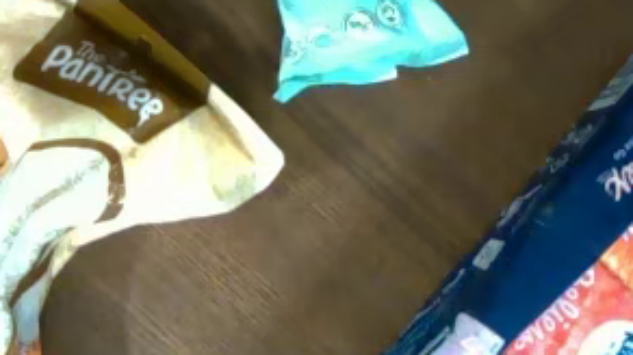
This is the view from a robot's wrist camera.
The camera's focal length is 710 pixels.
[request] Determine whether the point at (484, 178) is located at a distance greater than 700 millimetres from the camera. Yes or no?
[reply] No.
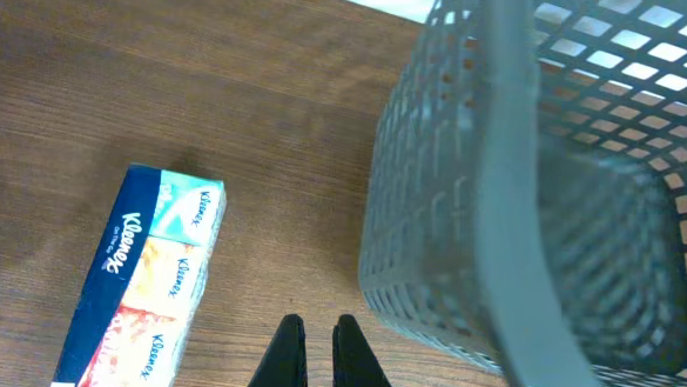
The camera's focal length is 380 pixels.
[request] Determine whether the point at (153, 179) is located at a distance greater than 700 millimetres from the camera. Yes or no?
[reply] No.
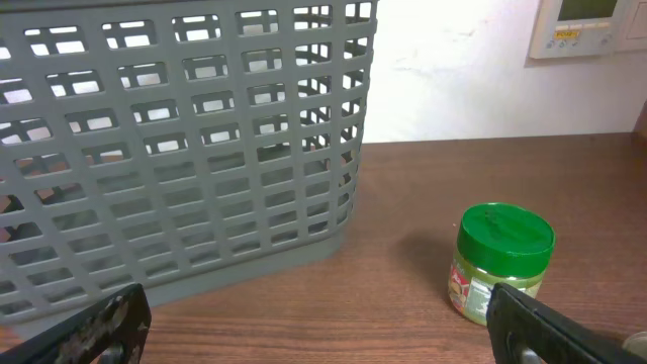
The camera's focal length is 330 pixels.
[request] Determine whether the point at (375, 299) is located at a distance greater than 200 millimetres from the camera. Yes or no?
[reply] Yes.
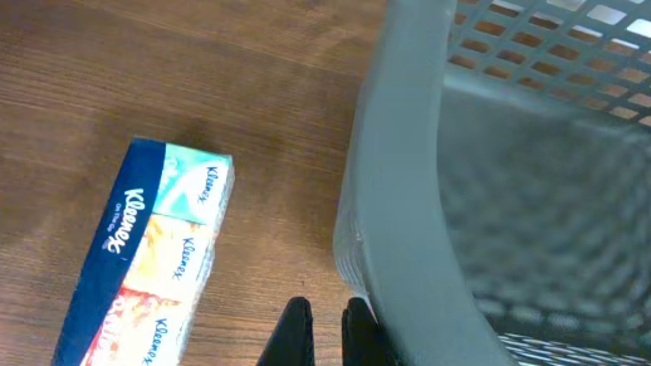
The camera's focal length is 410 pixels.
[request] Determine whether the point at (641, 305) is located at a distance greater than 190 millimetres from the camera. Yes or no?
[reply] Yes.
